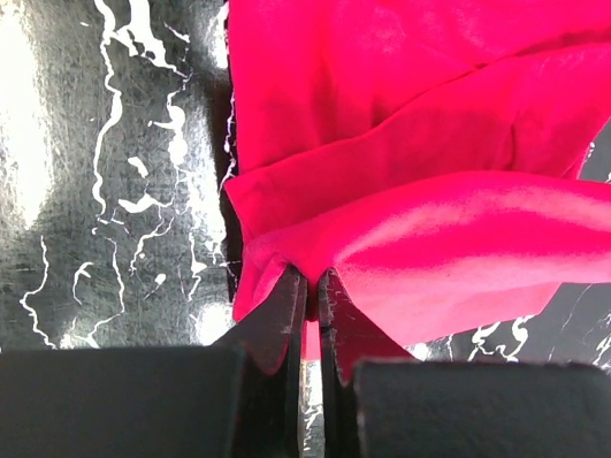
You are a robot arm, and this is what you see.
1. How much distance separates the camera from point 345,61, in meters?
0.206 meters
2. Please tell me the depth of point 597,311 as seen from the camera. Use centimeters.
41.1 centimeters
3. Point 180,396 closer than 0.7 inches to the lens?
no
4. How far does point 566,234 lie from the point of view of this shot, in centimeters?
20.1 centimeters
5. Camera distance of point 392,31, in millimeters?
206 millimeters
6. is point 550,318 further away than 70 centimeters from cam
no
